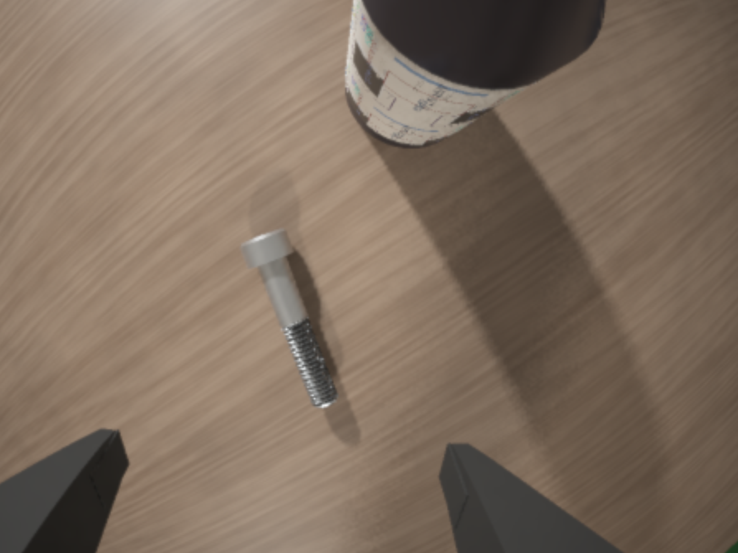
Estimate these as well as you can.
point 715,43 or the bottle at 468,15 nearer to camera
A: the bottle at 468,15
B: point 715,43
A
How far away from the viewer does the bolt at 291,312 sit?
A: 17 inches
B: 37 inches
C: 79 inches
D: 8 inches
D
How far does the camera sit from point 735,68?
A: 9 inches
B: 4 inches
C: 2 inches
A
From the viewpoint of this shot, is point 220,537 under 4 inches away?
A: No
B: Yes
A
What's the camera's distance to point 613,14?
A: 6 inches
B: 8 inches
B
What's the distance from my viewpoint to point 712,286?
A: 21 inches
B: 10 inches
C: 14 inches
B
